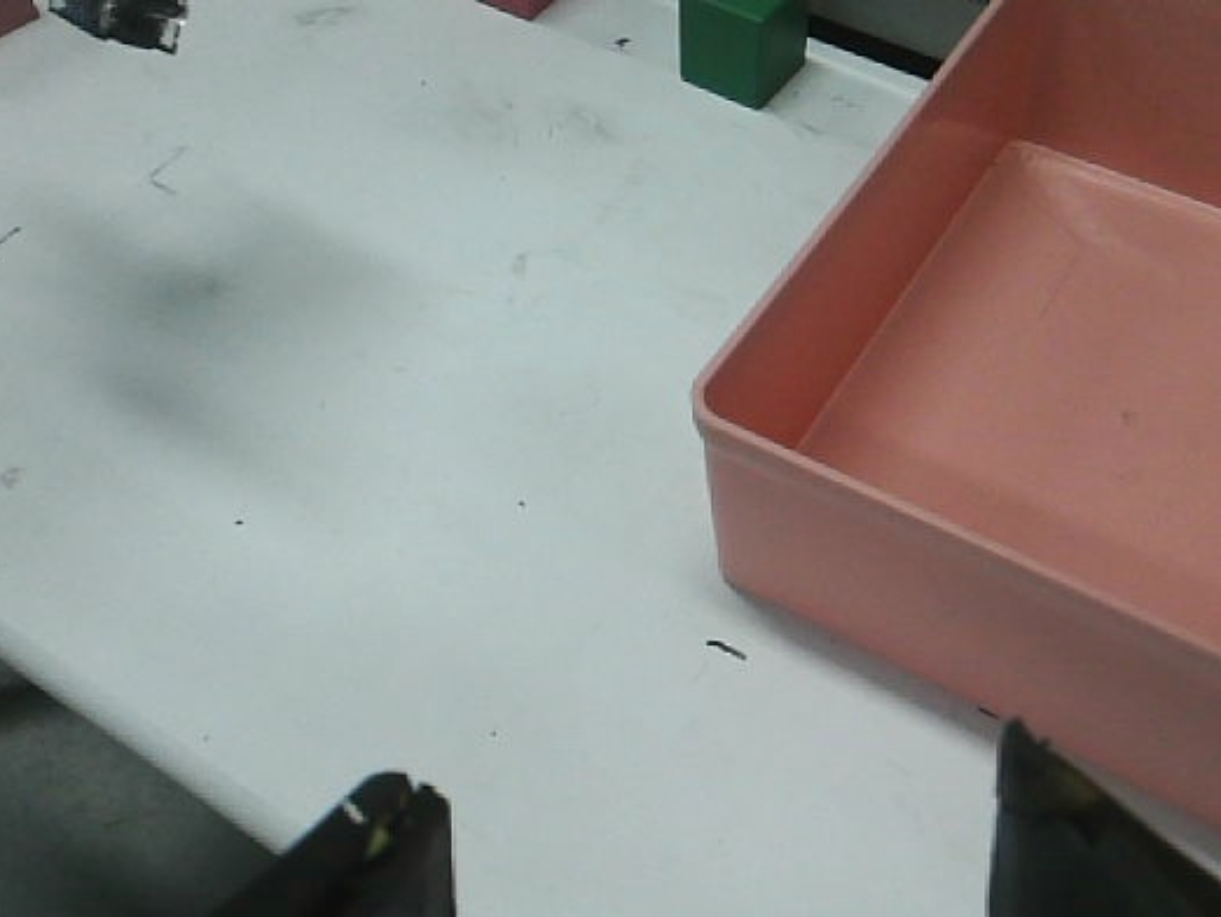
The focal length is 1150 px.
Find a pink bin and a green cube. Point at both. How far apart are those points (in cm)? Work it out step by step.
Pink bin: pixel (1077, 426), depth ~ 47.3 cm
Green cube: pixel (737, 45), depth ~ 56.7 cm
Gap in the image plane ~ 23.8 cm
Depth gap = 56.7 - 47.3 = 9.4 cm
Straight-line distance = sqrt(gap in the image plane**2 + depth gap**2) = sqrt(23.8**2 + 9.4**2) = 25.6 cm
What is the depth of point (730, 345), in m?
0.363
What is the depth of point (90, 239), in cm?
53.1
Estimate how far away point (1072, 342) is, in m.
0.499
